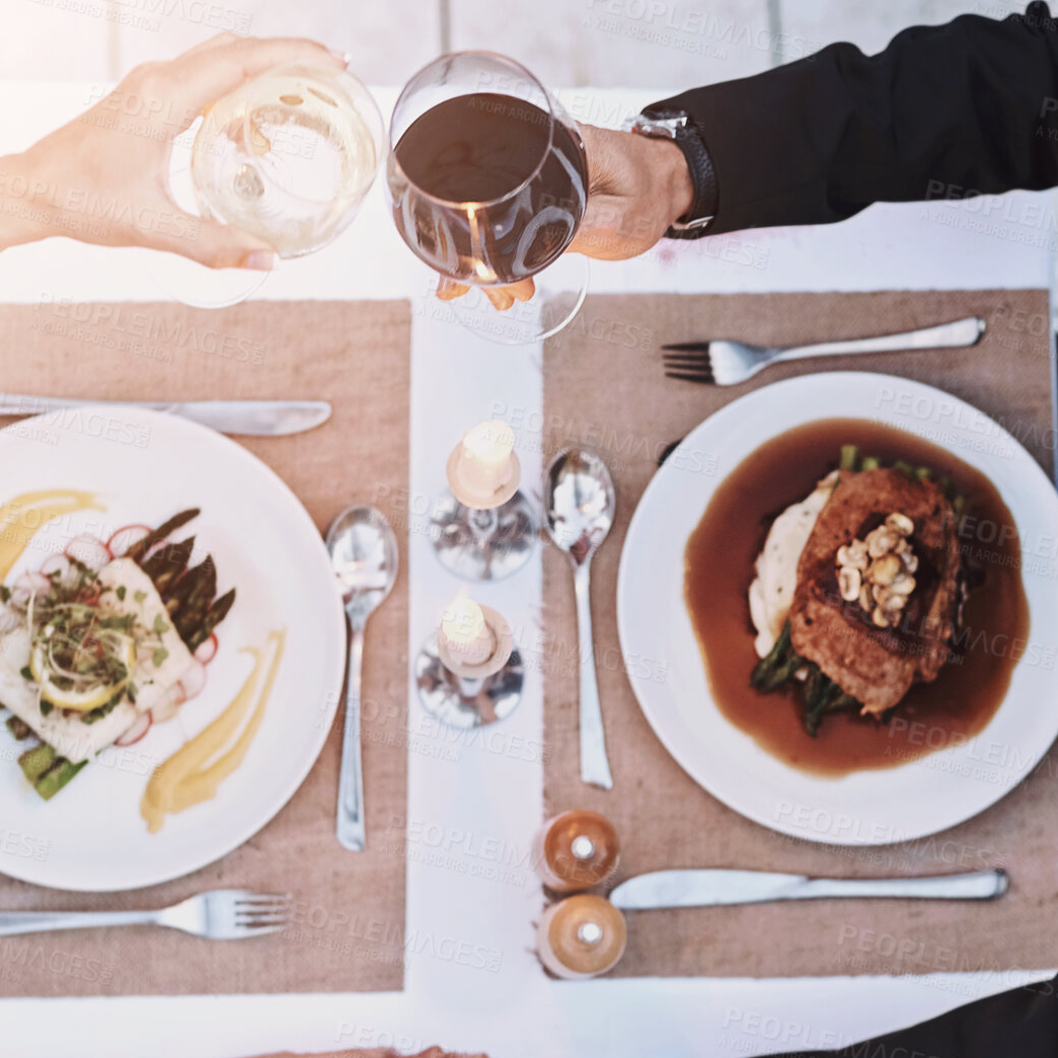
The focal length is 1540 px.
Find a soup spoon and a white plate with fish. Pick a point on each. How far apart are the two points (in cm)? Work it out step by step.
Soup spoon: at (581, 540), depth ≈ 90.2 cm
White plate with fish: at (101, 650), depth ≈ 86.0 cm
Difference across the image ≈ 27.9 cm
Depth difference = 90.2 - 86.0 = 4.2 cm
Total distance = √(difference across the image² + depth difference²) = √(27.9² + 4.2²) = 28.2 cm
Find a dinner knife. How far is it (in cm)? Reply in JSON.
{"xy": [791, 887], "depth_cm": 88.7}
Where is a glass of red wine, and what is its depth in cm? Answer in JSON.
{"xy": [493, 189], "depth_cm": 77.7}
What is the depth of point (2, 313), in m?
0.912
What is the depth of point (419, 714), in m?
0.897
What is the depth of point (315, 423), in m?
0.911
